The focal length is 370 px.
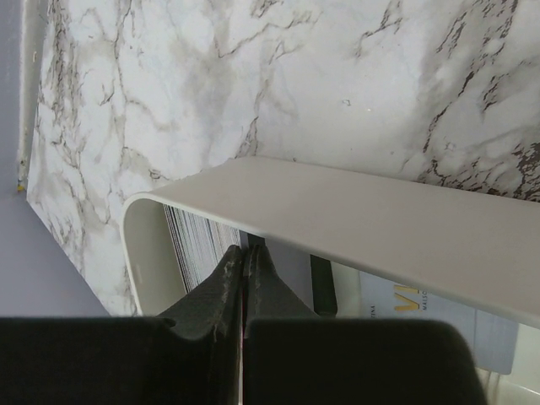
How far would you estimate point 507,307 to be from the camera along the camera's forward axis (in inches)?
3.55

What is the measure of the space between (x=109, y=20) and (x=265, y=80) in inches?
5.29

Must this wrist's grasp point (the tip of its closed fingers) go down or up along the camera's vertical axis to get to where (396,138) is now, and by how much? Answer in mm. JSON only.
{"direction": "up", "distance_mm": 49}

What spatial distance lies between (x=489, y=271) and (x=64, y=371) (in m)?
0.108

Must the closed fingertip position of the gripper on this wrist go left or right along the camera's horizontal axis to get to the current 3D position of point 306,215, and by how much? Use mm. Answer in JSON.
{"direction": "right", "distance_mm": 23}

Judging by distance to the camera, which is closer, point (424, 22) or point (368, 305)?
point (424, 22)

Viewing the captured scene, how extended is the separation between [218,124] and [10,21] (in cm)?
25.0

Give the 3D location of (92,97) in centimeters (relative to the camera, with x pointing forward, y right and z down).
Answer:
(29.4, -14.4, -8.5)

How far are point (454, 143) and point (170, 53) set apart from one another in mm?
171

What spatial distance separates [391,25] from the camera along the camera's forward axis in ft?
0.491

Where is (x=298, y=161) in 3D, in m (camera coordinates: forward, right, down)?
(0.201, 0.015, -0.022)

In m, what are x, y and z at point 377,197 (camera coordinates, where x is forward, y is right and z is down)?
(0.152, 0.045, -0.002)

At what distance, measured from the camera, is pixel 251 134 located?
21.3 centimetres

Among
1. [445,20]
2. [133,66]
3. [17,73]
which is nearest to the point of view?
[445,20]

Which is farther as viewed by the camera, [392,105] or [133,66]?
[133,66]

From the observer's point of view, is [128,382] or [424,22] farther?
[424,22]

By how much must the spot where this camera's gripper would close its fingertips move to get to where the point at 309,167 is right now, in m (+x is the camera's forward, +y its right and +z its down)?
(0.044, 0.029, -0.039)

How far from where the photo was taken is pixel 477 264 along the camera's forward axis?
4.18 inches

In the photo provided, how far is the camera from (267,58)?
7.42 inches

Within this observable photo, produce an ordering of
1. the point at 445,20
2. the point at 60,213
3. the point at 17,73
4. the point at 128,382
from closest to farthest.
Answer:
the point at 128,382, the point at 445,20, the point at 17,73, the point at 60,213

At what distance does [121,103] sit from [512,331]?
281mm

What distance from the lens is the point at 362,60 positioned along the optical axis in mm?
161

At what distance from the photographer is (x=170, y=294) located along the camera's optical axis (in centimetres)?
19.4

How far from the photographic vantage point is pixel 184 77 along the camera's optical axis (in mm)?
227

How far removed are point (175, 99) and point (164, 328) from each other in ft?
0.737

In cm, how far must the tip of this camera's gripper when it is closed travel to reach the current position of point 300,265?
4.0

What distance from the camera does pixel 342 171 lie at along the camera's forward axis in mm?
183
